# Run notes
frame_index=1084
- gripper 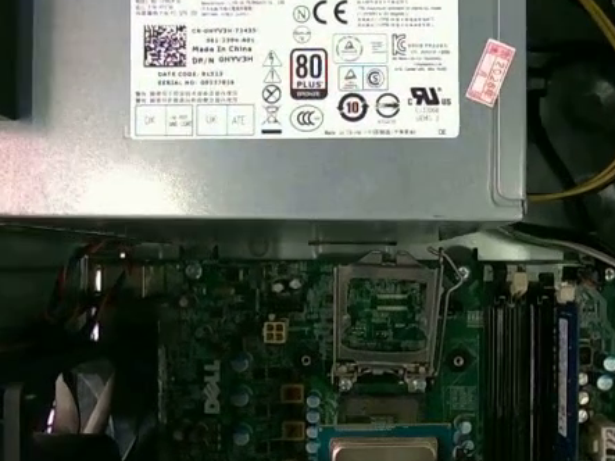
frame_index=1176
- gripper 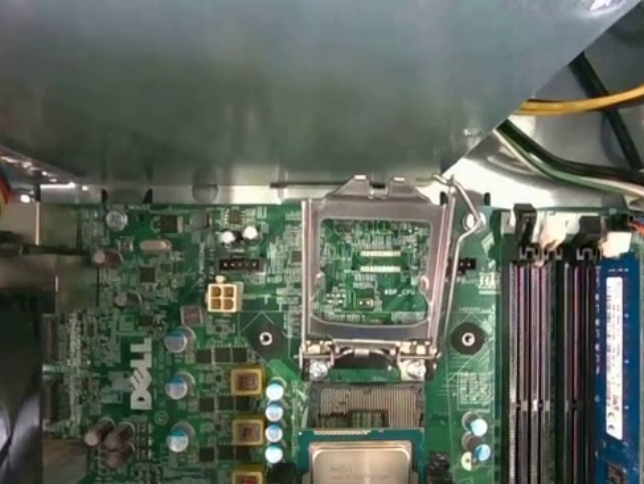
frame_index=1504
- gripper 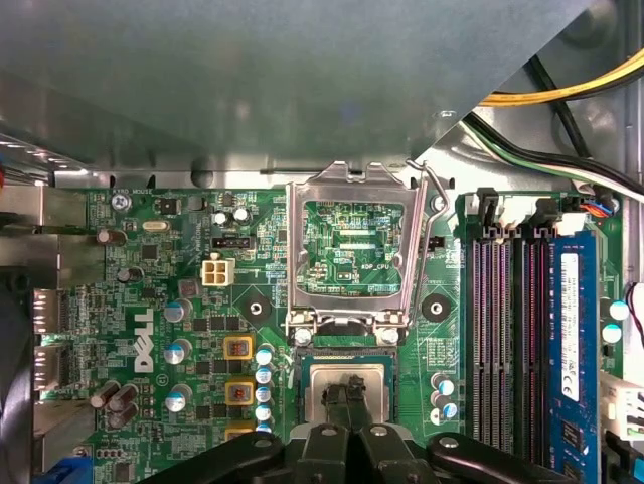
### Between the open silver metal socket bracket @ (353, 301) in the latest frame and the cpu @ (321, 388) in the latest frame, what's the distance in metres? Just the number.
0.037

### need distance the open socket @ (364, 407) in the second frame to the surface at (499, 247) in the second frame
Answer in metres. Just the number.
0.078

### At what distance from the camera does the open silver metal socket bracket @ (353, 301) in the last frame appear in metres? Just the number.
0.160

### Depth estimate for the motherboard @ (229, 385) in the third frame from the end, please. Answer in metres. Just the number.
0.270

